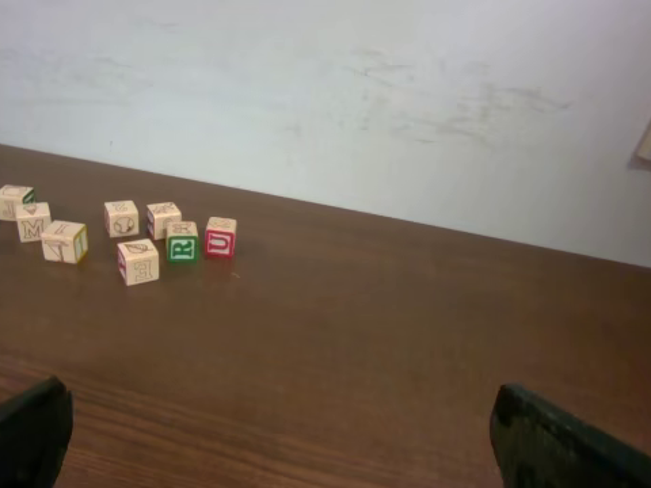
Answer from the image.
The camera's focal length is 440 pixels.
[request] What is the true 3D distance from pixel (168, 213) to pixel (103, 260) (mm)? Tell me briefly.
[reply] Best guess: 85 mm.
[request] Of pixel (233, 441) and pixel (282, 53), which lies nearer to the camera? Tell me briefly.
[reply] Pixel (233, 441) is closer.
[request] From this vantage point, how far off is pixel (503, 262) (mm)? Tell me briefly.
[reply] Pixel (503, 262) sits about 575 mm away.
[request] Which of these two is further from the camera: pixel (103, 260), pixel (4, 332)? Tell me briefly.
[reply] Pixel (103, 260), it's more distant.
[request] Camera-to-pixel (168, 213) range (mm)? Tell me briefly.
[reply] Looks like 464 mm.
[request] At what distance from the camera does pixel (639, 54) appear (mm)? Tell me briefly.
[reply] I'd say 517 mm.
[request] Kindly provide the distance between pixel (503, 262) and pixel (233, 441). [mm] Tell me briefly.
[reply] I'd say 422 mm.
